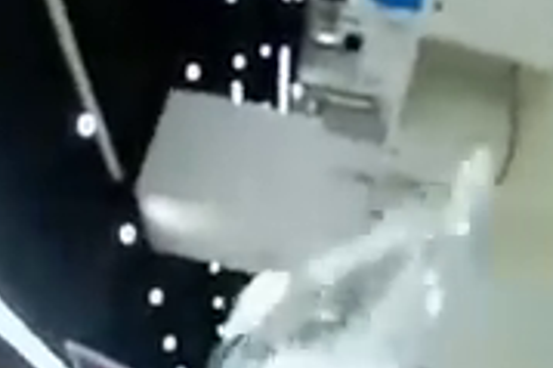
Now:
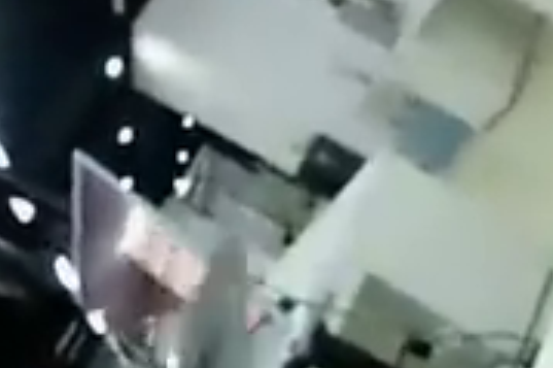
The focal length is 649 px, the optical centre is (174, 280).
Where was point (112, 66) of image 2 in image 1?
[126, 233]
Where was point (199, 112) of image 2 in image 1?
[222, 256]
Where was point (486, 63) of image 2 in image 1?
[476, 125]
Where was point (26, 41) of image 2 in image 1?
[36, 230]
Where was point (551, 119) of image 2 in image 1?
[550, 159]
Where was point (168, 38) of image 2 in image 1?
[172, 192]
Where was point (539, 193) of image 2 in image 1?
out of view
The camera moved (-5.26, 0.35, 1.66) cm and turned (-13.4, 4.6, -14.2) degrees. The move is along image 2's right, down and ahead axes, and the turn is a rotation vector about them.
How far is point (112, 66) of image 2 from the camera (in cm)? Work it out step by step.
Match in image 1: (126, 233)
Lens distortion: too large to triangulate
Depth ≈ 494.2 cm
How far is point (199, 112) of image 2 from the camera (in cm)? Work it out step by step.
Match in image 1: (222, 256)
Lens distortion: small
Corrected for the turn = (222, 256) rotated by (13.4, -4.6, 14.2) degrees = (195, 108)
Shift in x = 195 − 199 = -4 px, too small to triangulate
Depth ≈ 490.4 cm
